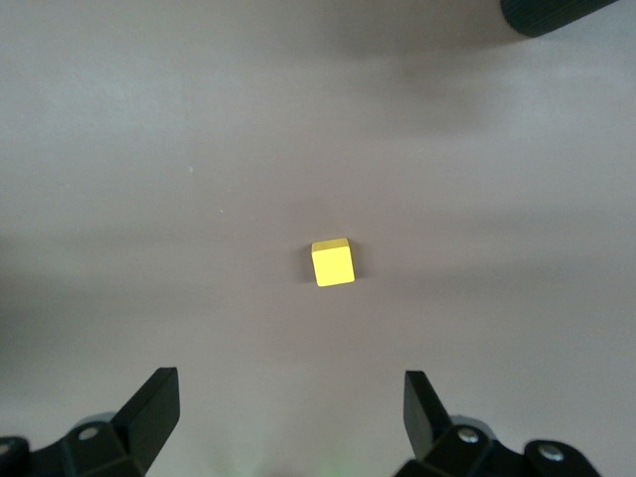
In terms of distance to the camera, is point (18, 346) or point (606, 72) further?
point (18, 346)

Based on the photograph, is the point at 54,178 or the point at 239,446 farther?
the point at 239,446

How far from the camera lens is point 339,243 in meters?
0.520

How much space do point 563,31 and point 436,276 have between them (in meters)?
0.351

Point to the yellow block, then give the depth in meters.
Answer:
[333,263], 0.506 meters

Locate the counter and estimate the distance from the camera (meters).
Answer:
(148,150), 0.513 meters

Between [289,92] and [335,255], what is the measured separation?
21.9cm

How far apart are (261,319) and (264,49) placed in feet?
1.221

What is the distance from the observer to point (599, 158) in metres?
0.514

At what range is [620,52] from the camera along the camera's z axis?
18.91 inches

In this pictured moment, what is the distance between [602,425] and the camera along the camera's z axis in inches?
24.61

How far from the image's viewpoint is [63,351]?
0.592 m

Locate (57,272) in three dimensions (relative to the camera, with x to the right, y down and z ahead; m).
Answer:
(-0.386, 0.048, 0.558)

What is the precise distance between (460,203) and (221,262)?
348 mm

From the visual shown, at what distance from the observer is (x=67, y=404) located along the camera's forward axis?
2.025ft

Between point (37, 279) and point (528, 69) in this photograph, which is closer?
point (528, 69)

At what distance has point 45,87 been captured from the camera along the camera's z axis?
1.616ft

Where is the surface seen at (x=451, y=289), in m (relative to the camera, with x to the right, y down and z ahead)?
(0.193, 0.073, 0.564)

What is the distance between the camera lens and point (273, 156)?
0.515m
